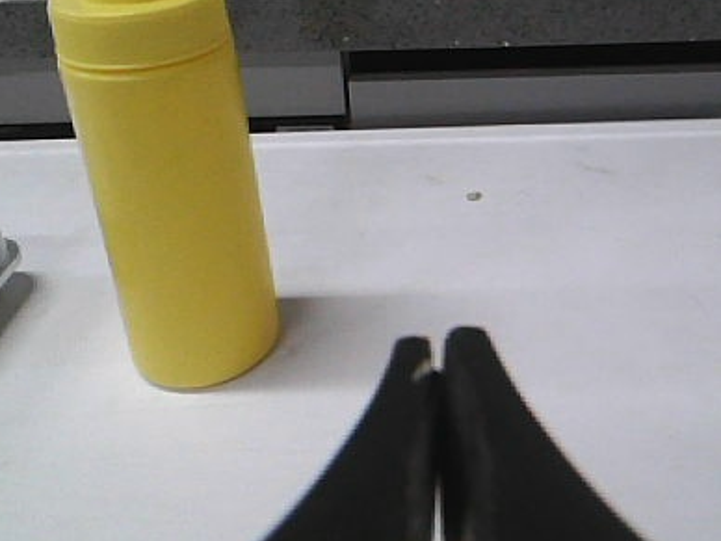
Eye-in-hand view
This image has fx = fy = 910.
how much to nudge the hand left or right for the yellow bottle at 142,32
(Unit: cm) 10.0 cm to the left
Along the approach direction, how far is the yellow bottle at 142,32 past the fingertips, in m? ~0.199 m
